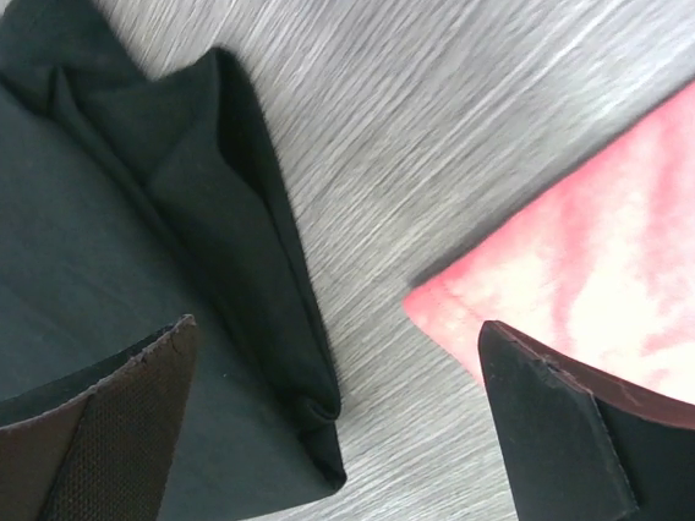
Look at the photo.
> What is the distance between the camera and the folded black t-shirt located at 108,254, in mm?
190 mm
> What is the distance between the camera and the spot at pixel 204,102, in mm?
183 mm
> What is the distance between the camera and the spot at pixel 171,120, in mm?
196 mm
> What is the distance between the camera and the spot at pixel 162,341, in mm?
122 mm
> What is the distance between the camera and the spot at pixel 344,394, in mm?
236 mm
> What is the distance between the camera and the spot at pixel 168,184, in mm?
194 mm
